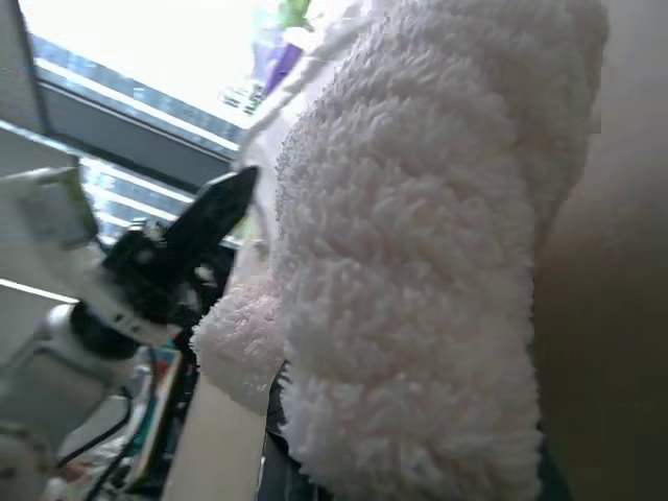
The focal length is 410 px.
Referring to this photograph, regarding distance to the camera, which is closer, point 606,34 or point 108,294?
point 606,34

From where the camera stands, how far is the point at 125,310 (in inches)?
9.63

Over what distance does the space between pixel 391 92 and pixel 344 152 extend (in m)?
0.012

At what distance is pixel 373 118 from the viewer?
0.207ft

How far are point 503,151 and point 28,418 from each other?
0.966ft

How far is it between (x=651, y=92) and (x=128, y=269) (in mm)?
248

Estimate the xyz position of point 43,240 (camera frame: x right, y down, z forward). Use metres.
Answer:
(-0.157, -0.006, 0.231)

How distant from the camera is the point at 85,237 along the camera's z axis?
0.244m

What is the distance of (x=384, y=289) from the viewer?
0.193 feet

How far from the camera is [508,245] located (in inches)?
2.40

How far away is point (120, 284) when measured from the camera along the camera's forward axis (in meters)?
0.243

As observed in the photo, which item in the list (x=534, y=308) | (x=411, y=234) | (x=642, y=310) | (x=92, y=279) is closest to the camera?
(x=411, y=234)

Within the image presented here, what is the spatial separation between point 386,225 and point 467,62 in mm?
30

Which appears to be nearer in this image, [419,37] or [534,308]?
[419,37]

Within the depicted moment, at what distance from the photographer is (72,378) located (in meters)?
0.252

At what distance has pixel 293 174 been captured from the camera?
7.0 cm

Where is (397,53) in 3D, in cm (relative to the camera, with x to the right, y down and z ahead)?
(1.2, -3.2, 6.7)

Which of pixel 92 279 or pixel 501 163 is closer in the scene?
pixel 501 163

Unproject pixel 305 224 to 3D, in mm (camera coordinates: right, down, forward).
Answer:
(-3, -4, 65)

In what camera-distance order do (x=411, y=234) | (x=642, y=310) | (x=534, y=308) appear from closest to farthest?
(x=411, y=234)
(x=642, y=310)
(x=534, y=308)

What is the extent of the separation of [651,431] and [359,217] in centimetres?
7.3

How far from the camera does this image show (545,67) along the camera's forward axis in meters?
0.064
